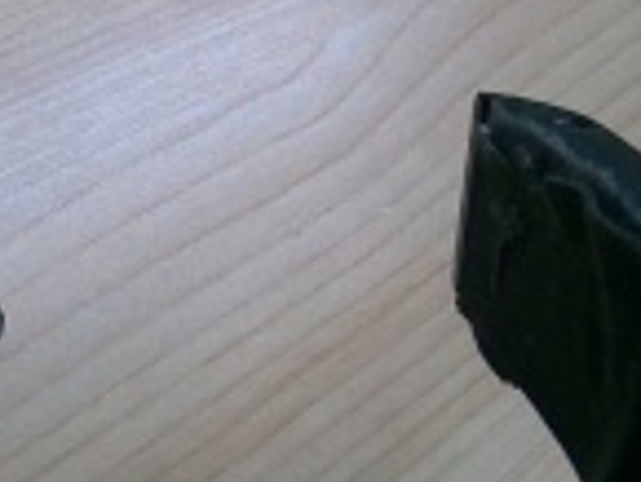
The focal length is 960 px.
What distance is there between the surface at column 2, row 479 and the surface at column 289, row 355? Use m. 0.055 metres
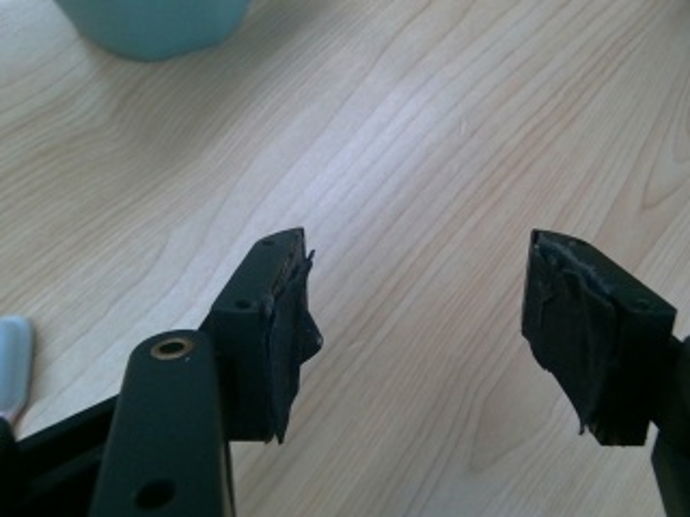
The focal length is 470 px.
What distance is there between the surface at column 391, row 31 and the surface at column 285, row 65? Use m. 0.049 metres
